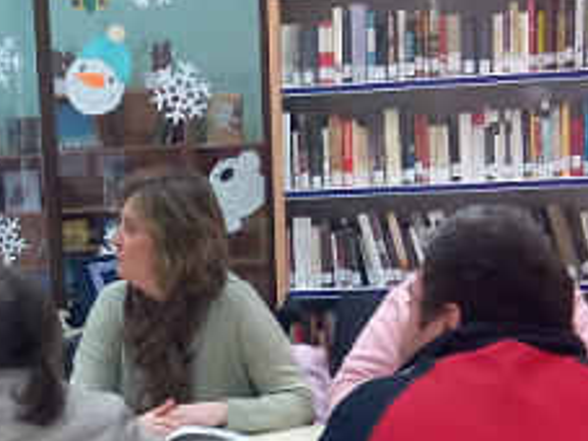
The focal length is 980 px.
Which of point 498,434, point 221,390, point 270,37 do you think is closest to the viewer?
point 498,434

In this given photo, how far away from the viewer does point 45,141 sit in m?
3.67

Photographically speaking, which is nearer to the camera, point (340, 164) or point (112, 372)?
point (112, 372)

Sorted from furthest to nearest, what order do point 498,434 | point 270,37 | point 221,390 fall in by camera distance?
point 270,37 → point 221,390 → point 498,434

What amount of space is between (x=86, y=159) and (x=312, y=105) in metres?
0.87

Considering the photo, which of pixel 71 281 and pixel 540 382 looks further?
pixel 71 281

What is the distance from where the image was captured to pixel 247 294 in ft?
8.03

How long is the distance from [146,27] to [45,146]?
599 mm

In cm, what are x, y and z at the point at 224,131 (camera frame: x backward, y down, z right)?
(-369, -34, -27)

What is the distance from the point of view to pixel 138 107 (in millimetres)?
3678

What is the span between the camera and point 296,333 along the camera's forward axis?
3.54 metres

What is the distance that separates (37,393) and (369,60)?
2193 millimetres

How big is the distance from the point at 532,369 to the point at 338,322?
5.22ft

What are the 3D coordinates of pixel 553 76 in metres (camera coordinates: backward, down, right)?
(-3.38, -0.47, 0.80)

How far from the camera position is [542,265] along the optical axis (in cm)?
156

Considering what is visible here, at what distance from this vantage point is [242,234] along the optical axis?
3.73 metres

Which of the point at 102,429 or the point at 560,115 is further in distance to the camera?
the point at 560,115

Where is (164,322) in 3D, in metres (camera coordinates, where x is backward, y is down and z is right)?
(-2.37, 0.25, -0.31)

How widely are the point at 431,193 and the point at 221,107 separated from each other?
2.64ft

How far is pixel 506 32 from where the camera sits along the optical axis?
3374 mm

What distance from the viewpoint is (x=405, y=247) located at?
3539 mm

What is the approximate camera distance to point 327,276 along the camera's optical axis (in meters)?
3.53

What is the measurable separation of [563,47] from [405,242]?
81cm
